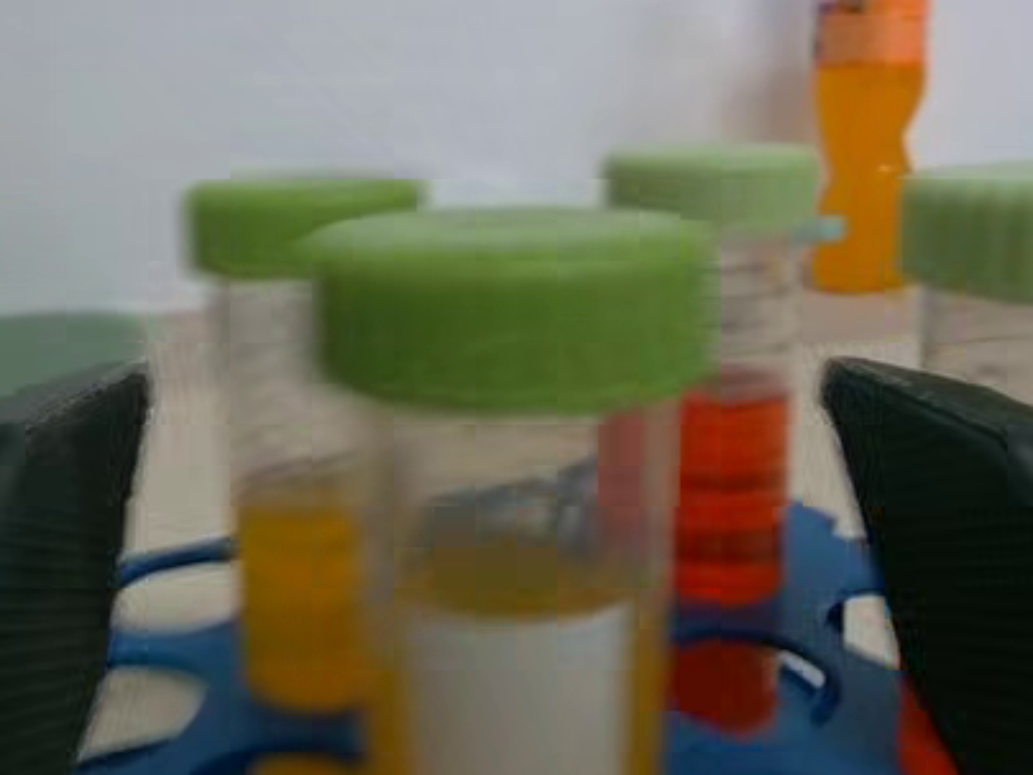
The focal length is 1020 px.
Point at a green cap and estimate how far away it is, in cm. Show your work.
Position in the image: (561, 313)
Endpoints: (318, 312), (706, 312)
Apparent span = 706 - 318 = 388 px
True span ≈ 2.8 cm
Distance = focal length × true span / apparent span = 1020 × 2.8 / 388 = 7.4 cm
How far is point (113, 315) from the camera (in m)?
0.60
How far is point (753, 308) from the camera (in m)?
0.15
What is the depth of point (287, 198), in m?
0.13
